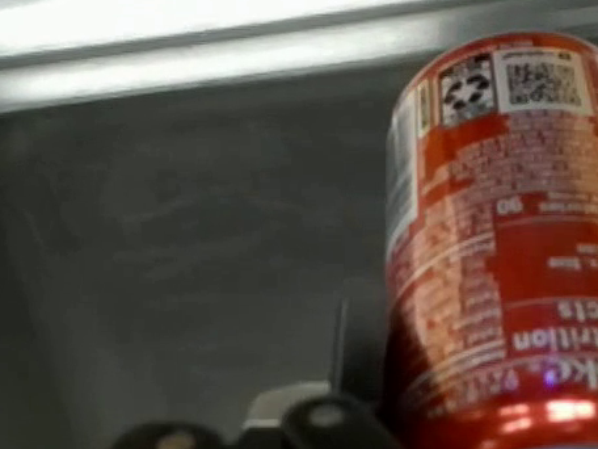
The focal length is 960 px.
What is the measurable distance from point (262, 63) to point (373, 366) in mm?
210

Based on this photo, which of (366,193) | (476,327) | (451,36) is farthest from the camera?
(366,193)

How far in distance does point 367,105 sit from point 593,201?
303 mm

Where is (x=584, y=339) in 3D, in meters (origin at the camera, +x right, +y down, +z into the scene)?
(0.040, 0.016, 0.131)

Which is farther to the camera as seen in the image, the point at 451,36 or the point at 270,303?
the point at 270,303

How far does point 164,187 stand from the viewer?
19.23 inches

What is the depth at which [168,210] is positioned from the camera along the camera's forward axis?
49.3cm

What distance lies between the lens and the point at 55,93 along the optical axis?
35.7 cm

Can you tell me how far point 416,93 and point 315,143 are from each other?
273mm

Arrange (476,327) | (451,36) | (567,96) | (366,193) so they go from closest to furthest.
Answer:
(476,327)
(567,96)
(451,36)
(366,193)

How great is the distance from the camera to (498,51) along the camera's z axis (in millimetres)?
183

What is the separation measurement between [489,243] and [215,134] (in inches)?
13.15

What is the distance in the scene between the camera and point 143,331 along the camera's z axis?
0.524 m

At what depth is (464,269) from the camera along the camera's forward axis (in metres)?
0.147

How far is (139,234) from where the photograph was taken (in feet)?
1.643

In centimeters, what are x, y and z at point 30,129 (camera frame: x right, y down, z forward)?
(-12.9, -4.6, 47.9)

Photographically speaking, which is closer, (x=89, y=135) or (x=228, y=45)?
(x=228, y=45)

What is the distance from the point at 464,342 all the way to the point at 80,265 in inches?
15.65

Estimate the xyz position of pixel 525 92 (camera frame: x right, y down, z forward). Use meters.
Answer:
(0.041, -0.024, 0.172)

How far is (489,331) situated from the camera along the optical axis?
13.6 cm

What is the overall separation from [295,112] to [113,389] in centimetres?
19.3

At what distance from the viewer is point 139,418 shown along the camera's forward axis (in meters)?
0.543

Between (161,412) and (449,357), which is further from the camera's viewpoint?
(161,412)
